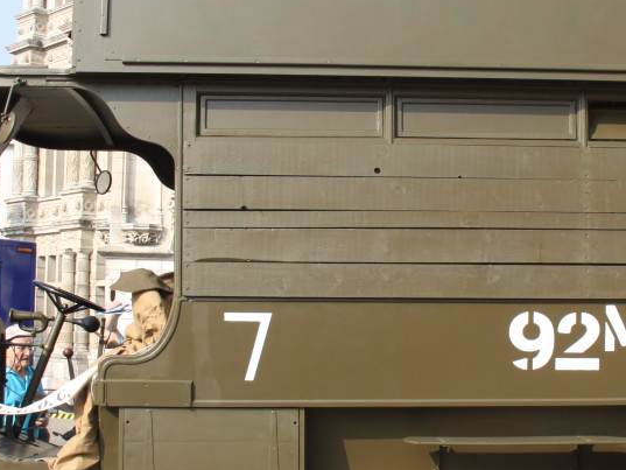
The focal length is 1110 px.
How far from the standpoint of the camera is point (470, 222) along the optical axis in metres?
4.86

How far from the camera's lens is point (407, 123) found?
196 inches

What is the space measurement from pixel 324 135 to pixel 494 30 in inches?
35.0

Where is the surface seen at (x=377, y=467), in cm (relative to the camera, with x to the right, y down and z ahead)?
(29, 105, 501)

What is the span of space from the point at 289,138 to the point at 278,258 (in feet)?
1.77

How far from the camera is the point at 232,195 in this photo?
4.91m

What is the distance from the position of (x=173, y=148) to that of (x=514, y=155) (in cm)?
152

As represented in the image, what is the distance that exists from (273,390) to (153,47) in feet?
5.21

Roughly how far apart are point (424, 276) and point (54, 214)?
91.3 feet

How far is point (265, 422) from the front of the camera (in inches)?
193

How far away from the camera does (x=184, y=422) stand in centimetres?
492

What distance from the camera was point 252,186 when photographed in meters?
4.91

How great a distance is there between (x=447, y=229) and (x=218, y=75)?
1.21 metres

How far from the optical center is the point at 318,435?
4996mm

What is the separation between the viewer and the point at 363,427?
499 centimetres

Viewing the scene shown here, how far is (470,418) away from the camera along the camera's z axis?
4949mm

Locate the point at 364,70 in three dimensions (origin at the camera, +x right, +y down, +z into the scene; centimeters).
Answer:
(23, -72, 489)

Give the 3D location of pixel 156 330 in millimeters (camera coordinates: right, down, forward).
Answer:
(-768, 474, 5589)
